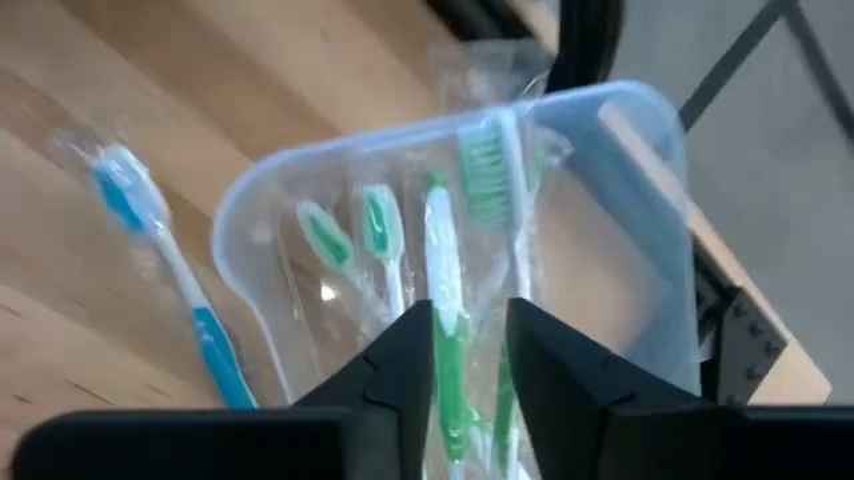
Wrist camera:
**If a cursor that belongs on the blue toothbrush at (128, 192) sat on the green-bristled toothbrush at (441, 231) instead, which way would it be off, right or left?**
right

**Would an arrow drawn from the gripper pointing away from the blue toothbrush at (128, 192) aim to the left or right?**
right

